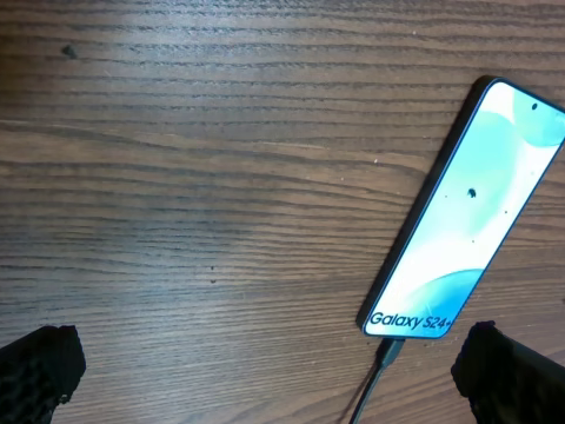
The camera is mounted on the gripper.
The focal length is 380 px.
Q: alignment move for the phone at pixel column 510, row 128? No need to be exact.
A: 5 inches right; 1 inch up
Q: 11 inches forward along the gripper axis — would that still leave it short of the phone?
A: no
